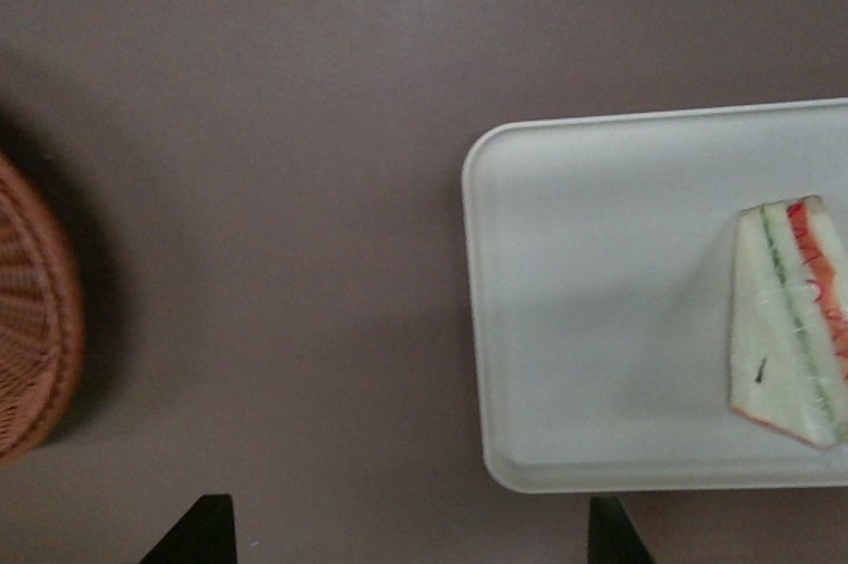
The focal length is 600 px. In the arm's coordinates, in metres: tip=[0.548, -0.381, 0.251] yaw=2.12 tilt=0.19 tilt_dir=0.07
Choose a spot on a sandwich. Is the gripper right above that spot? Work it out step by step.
Sandwich: pixel (810, 321)
Going straight down, the gripper lands at: (473, 270)
Error right in the image ≈ 0.188 m
Error up in the image ≈ -0.012 m
Image right, in the arm's axes = (cos(yaw), sin(yaw)) = (cos(2.12), sin(2.12)) = (-0.522, 0.853)
Image up, in the arm's axes = (-sin(yaw), cos(yaw)) = (-0.853, -0.522)
Move = error right × image right + error up × image up = 0.188 × (-0.522, 0.853) + (-0.012) × (-0.853, -0.522) = (-0.088, 0.167) m
Goal = tip + move = (0.548, -0.381) + (-0.088, 0.167) = (0.460, -0.214) m
Distance to move = √((-0.088)² + 0.167²) = 0.189 m
Lined up (within 0.02 m)? 0.189 ≥ 0.02, so no
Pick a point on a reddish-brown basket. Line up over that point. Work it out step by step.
Reddish-brown basket: pixel (8, 318)
Going straight down, the gripper lands at: (473, 270)
Error right in the image ≈ -0.337 m
Error up in the image ≈ -0.041 m
Image right, in the arm's axes = (cos(yaw), sin(yaw)) = (cos(2.12), sin(2.12)) = (-0.522, 0.853)
Image up, in the arm's axes = (-sin(yaw), cos(yaw)) = (-0.853, -0.522)
Move = error right × image right + error up × image up = -0.337 × (-0.522, 0.853) + (-0.041) × (-0.853, -0.522) = (0.211, -0.266) m
Goal = tip + move = (0.548, -0.381) + (0.211, -0.266) = (0.759, -0.647) m
Distance to move = √(0.211² + (-0.266)²) = 0.340 m
Lined up to begin with (within 0.02 m)? 0.340 ≥ 0.02, so no
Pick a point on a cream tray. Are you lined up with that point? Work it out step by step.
Cream tray: pixel (599, 318)
Going straight down, the gripper lands at: (473, 270)
Error right in the image ≈ 0.083 m
Error up in the image ≈ -0.035 m
Image right, in the arm's axes = (cos(yaw), sin(yaw)) = (cos(2.12), sin(2.12)) = (-0.522, 0.853)
Image up, in the arm's axes = (-sin(yaw), cos(yaw)) = (-0.853, -0.522)
Move = error right × image right + error up × image up = 0.083 × (-0.522, 0.853) + (-0.035) × (-0.853, -0.522) = (-0.013, 0.089) m
Goal = tip + move = (0.548, -0.381) + (-0.013, 0.089) = (0.535, -0.292) m
Distance to move = √((-0.013)² + 0.089²) = 0.090 m
Lined up (within 0.02 m)? 0.090 ≥ 0.02, so no
